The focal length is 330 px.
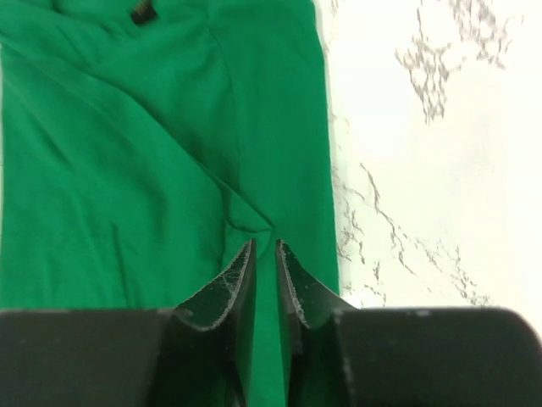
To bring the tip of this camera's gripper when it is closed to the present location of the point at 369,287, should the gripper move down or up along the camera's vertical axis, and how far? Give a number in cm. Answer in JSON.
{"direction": "down", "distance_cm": 2.7}

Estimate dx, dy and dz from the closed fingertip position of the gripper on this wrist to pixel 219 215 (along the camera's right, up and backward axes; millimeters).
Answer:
(-26, 14, -39)

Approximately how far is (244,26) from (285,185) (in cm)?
9.6

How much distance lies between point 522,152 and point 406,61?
85 millimetres

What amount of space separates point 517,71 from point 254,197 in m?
0.169

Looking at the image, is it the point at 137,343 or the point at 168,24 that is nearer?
the point at 137,343

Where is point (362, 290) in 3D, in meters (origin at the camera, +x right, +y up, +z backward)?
(0.054, -0.050, -0.192)

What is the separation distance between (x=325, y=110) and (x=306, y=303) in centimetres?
13.4

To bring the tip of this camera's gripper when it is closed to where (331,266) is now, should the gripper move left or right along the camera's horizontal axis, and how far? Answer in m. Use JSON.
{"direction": "right", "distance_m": 0.036}

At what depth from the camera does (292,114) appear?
0.188 metres

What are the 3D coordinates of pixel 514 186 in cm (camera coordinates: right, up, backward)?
(14.0, 1.0, -18.7)

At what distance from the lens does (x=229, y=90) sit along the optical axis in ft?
0.639

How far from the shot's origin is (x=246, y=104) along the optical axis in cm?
19.2

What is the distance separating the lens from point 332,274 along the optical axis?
184mm

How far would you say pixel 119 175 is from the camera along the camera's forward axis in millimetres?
197

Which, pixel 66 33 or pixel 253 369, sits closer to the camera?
pixel 253 369

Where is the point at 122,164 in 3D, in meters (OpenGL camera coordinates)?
(-0.088, 0.024, -0.197)

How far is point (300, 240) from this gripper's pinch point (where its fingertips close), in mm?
40

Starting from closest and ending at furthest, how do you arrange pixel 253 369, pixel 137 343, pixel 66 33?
1. pixel 137 343
2. pixel 253 369
3. pixel 66 33

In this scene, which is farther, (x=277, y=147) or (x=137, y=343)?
(x=277, y=147)

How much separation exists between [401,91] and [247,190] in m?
0.109

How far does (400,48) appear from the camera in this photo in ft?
0.647

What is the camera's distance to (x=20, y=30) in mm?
205

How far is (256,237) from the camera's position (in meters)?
0.184

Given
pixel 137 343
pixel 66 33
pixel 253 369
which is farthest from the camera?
pixel 66 33

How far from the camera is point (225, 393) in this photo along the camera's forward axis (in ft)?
0.222

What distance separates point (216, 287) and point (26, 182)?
7.24 inches
